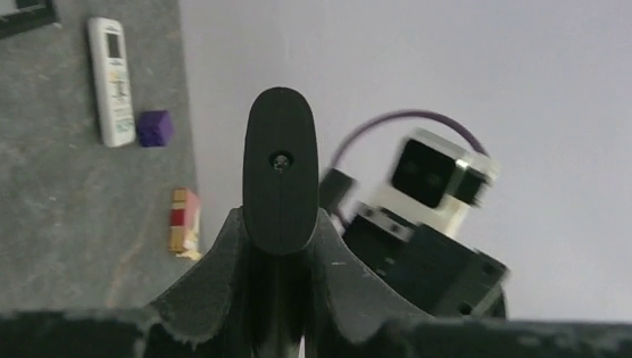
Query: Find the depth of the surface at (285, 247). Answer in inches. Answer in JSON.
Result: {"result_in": 3.7}
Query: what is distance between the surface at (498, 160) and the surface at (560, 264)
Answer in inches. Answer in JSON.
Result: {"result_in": 8.2}
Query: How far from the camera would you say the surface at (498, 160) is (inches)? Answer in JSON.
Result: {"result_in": 32.1}
